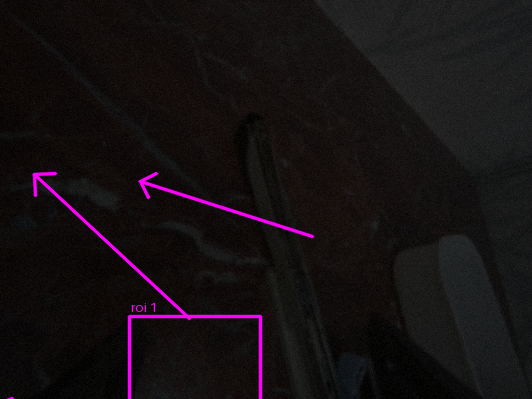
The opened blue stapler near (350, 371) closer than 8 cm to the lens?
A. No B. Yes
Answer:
A.
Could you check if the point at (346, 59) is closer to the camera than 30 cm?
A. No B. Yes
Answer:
A.
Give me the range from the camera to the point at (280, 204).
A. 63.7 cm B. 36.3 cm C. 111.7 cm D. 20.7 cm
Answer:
D.
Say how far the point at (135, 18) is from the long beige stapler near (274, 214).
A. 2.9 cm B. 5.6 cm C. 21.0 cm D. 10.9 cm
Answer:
C.
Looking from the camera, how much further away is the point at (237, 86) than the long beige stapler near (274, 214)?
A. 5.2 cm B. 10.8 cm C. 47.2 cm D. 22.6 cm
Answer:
A.
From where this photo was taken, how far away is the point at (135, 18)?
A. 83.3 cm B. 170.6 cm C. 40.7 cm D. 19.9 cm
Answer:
D.
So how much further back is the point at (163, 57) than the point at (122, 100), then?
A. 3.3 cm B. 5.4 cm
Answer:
A.
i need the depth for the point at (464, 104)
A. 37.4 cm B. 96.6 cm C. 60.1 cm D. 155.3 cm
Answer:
C.
